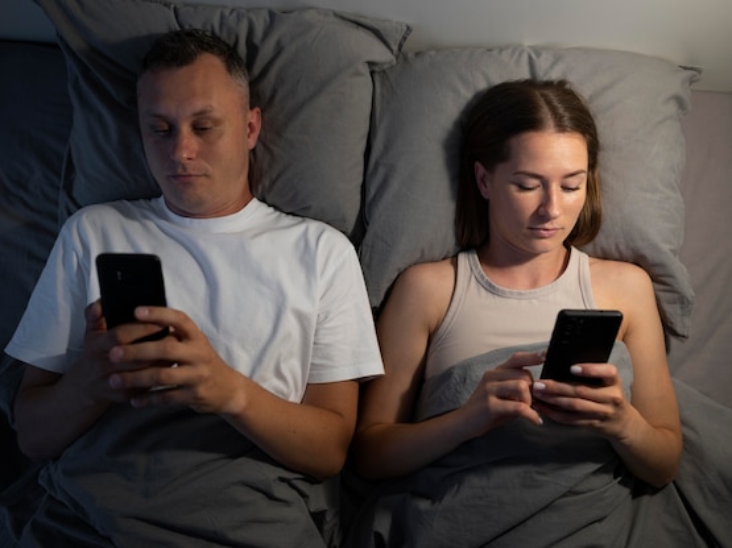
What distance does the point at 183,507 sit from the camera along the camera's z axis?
3.99 feet

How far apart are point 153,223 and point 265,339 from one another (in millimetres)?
302

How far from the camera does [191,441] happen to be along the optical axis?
4.15 feet

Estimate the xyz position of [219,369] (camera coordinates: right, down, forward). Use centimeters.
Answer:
(-21, 14, 116)

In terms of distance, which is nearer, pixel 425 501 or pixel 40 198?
pixel 425 501

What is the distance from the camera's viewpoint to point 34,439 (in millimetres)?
1288

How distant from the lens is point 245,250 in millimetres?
1384

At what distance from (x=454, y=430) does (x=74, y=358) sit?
0.64 meters

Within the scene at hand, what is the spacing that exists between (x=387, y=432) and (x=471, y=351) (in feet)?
0.66

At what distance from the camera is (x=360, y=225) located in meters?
1.56

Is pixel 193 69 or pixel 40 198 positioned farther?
pixel 40 198

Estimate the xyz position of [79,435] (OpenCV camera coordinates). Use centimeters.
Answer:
(-47, 27, 130)

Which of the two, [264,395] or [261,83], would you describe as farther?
[261,83]

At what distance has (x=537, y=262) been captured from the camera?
144 cm

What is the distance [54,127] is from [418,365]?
36.9 inches

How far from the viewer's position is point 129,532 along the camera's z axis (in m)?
1.19

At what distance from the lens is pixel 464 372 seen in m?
1.33

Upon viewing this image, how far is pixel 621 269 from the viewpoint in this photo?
1455 millimetres

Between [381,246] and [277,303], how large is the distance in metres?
0.25

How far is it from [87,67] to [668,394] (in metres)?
1.23

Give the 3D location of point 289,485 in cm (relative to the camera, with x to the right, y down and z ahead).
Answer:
(-13, 35, 131)
